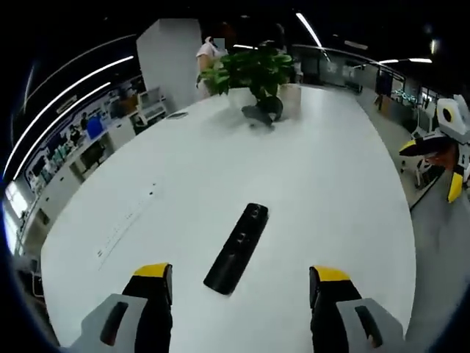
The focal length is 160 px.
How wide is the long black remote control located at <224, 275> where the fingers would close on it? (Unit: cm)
4.1cm
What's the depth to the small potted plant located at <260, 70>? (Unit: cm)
41.6cm
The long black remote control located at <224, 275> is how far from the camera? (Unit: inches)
7.2in
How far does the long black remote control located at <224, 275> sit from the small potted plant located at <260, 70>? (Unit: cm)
57.3cm
